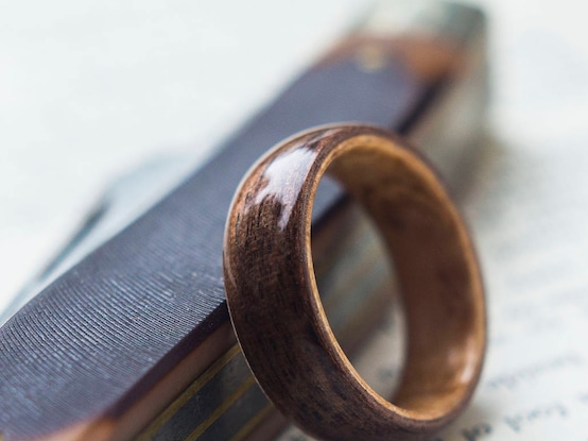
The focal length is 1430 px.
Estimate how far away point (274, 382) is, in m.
0.089
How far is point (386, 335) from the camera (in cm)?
11.2
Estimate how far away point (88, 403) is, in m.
0.084
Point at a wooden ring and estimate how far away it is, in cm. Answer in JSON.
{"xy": [299, 309], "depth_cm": 8.7}
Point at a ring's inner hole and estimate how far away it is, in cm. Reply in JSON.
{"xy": [421, 272], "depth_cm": 10.7}
